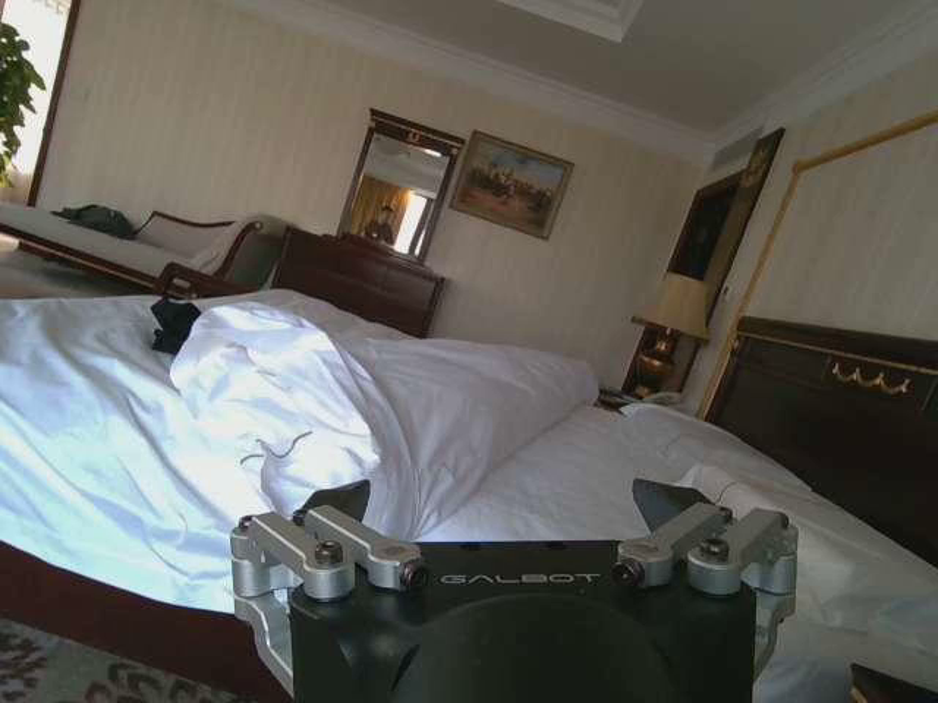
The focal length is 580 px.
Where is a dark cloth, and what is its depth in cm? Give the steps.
Location: (178, 318)
Opposite edges: (165, 352), (177, 304)
Apparent span = √((177 − 165)² + (352 − 304)²) = 49 px
Actual span ≈ 9.9 cm
Depth = focal length × actual span ÷ apparent span = 580 × 9.9 ÷ 49 = 117.2 cm
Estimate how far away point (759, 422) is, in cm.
229.6
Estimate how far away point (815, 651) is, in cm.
93.1
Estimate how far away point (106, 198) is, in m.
4.324
